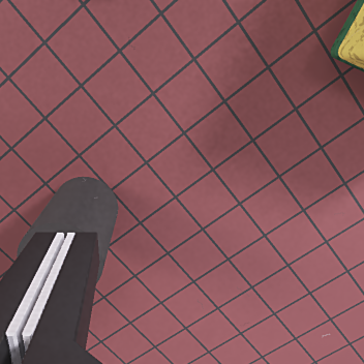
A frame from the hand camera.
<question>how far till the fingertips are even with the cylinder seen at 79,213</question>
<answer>roughly 0.032 metres</answer>
